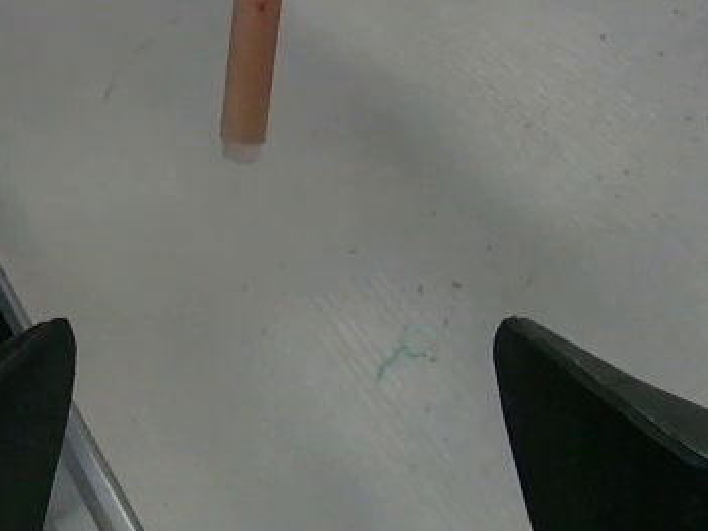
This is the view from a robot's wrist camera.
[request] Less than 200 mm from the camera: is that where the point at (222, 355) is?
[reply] No
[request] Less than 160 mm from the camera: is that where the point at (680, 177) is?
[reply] No
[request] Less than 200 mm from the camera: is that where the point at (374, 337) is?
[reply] No
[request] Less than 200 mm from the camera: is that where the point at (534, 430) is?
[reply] Yes
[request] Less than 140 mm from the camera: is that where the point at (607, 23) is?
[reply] No
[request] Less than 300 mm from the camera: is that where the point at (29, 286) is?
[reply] No
